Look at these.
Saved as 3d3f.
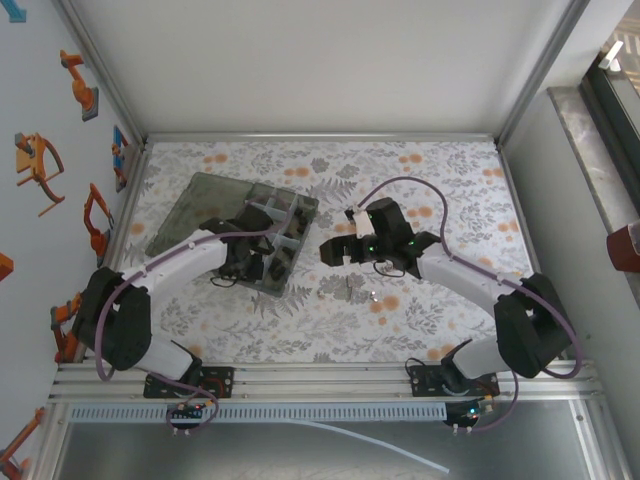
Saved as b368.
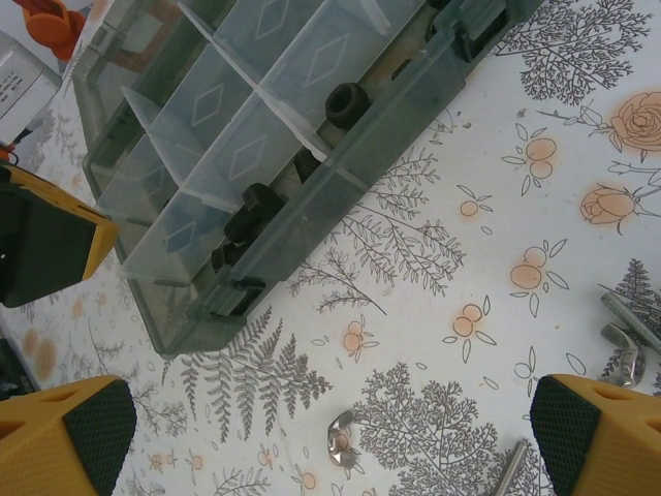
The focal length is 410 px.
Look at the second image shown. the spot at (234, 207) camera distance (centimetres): 27.0
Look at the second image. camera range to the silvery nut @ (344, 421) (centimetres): 21.7
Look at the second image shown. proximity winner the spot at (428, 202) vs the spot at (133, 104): spot at (428, 202)
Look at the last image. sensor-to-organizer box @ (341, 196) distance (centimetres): 22.0
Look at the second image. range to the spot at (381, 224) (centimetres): 22.9
